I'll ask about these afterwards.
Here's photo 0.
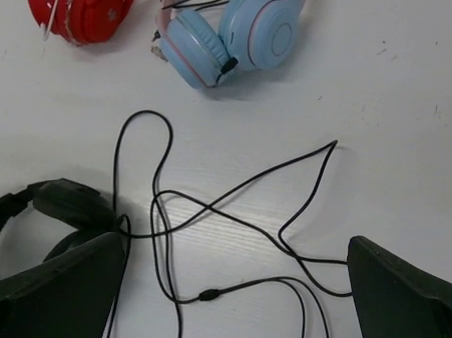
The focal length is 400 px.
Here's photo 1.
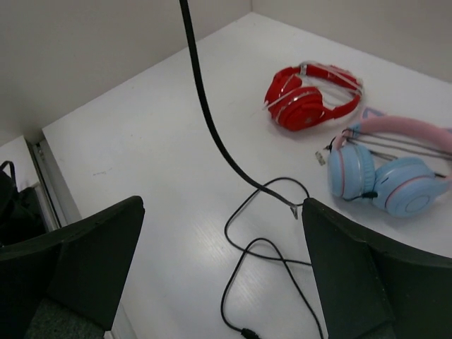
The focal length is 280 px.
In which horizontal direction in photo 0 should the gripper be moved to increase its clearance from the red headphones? right
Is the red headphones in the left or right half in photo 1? right
